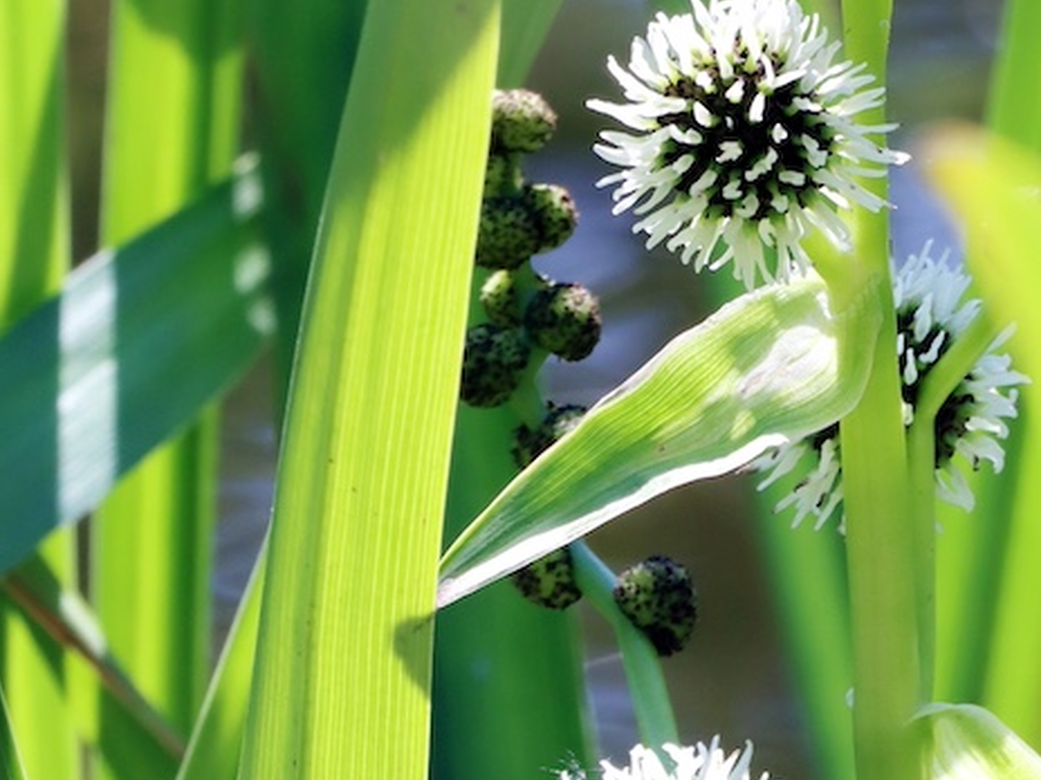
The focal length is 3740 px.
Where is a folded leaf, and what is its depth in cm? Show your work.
Pixel: (678, 426)
Edges: (443, 574), (844, 319)
Size in the image = √((844 - 443)² + (574 - 319)²) = 475 px
Actual size ≈ 3.0 cm
Depth = focal length × actual size / size in the image = 3740 × 3.0 / 475 = 23.6 cm
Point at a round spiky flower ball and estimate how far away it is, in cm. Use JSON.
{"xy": [741, 131], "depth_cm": 24.3}
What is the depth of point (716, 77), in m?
0.243
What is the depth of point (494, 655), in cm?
33.7
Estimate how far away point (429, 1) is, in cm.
21.3
